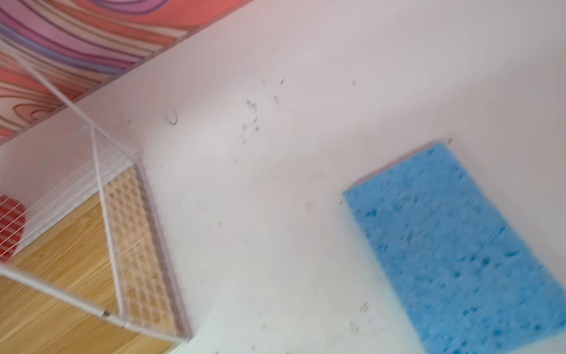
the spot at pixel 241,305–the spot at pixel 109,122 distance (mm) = 303
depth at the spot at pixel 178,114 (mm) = 422
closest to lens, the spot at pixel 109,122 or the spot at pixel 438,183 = spot at pixel 438,183
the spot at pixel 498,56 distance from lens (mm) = 322
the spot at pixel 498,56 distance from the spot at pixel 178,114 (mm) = 303
